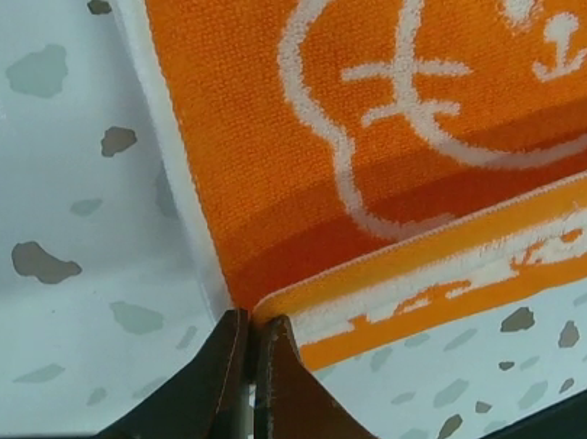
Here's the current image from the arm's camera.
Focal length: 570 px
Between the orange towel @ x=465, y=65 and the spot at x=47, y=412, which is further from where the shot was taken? the spot at x=47, y=412
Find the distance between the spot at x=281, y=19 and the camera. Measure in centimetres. 14.0 centimetres
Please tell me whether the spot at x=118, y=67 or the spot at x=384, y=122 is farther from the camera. the spot at x=384, y=122
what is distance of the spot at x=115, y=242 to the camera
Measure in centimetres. 16.4 centimetres
